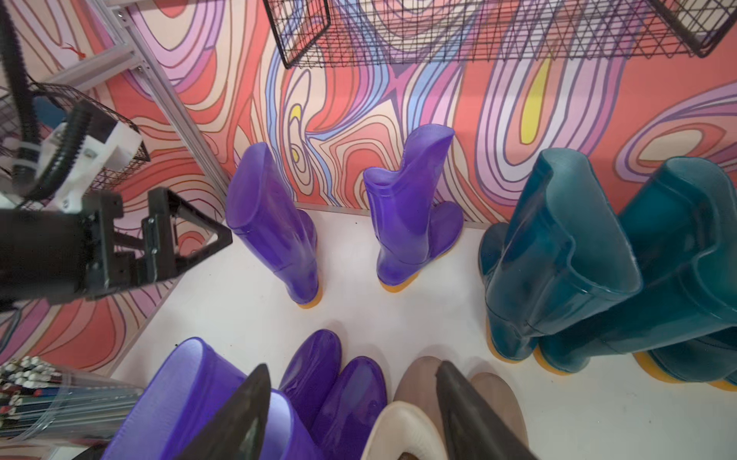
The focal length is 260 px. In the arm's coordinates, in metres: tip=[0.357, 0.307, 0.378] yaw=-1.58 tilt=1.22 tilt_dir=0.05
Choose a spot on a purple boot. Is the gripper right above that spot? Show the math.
Purple boot: at (415, 227)
Spot straight below the gripper: (379, 424)
Gap right in the picture ≈ 0.059 m
Gap up in the picture ≈ 0.234 m
Picture right, in the arm's axes = (cos(yaw), sin(yaw)) = (cos(-1.58), sin(-1.58)) = (-0.009, -1.000)
Picture up, in the arm's axes = (-sin(yaw), cos(yaw)) = (1.000, -0.009)
Move = gap right · picture right + gap up · picture up = 0.059 · (-0.009, -1.000) + 0.234 · (1.000, -0.009) = (0.233, -0.061) m
Target = tip + move = (0.357, 0.307) + (0.233, -0.061) = (0.590, 0.246) m
Length of the move = √(0.233² + (-0.061)²) = 0.241 m
Lined up (within 0.02 m)? 0.241 ≥ 0.02, so no
